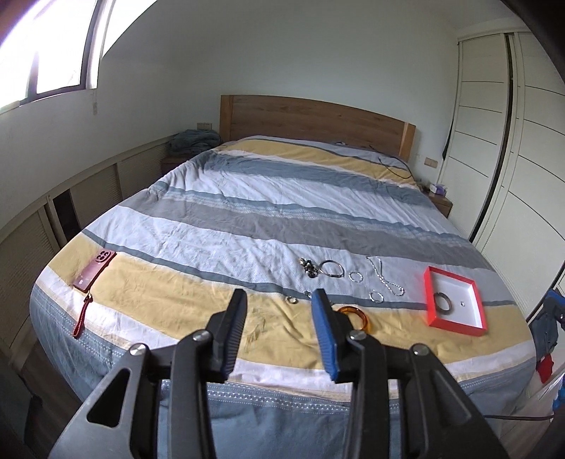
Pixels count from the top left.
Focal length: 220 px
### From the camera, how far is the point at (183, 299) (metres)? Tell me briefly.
The point at (183, 299) sits about 0.42 metres away.

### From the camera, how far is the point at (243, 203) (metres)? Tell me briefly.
The point at (243, 203) sits about 0.84 metres away.

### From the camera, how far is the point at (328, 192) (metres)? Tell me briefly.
The point at (328, 192) sits about 1.03 metres away.

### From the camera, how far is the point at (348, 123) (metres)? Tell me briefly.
The point at (348, 123) sits about 1.71 metres away.

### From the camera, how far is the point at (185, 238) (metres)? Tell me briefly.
The point at (185, 238) sits about 0.60 metres away.

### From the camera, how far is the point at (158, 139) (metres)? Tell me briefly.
The point at (158, 139) sits about 1.58 metres away.

